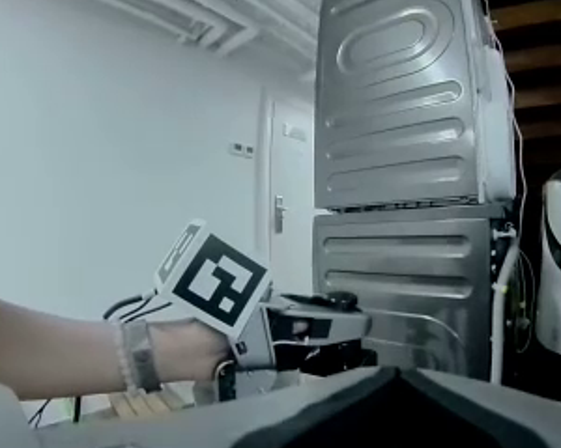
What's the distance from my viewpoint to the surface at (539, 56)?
About 1.0 m.
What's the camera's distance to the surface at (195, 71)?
That's 2.1 m.
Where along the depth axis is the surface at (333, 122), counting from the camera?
The camera is 0.8 m from the surface at (333, 122).
